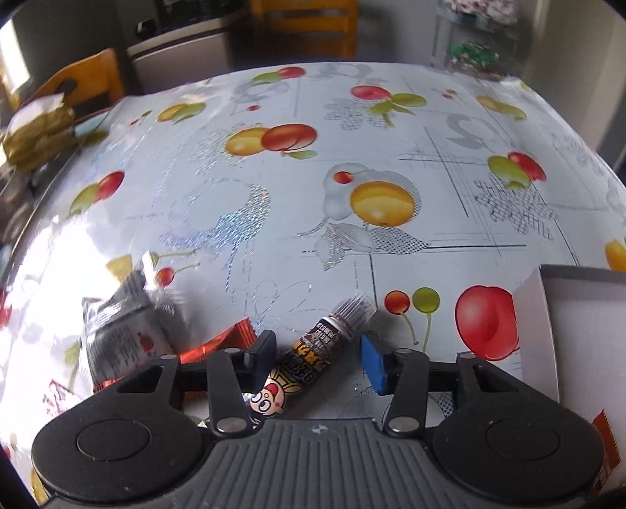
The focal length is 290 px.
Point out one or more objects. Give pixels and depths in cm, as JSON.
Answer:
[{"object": "table", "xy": [297, 219], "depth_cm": 22.6}]

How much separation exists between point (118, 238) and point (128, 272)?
0.161ft

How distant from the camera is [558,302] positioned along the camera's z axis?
162mm

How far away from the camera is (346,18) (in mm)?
830

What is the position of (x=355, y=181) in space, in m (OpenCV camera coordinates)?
(0.031, -0.077, 0.247)

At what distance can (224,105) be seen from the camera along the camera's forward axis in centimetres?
35.1

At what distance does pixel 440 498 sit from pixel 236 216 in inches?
9.10

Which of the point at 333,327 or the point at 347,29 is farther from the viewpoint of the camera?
the point at 347,29

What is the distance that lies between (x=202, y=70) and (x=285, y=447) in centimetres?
113.8

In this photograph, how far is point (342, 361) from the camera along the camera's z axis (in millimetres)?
165

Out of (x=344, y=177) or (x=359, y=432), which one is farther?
(x=344, y=177)

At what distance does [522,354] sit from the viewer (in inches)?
5.85

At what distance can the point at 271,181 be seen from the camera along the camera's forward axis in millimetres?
253

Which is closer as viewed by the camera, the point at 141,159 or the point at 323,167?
the point at 323,167

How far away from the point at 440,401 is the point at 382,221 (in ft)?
0.46

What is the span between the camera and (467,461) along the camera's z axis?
1.63 inches

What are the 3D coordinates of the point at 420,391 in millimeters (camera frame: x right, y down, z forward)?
(27, 33, 69)

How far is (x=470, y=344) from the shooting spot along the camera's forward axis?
164 mm
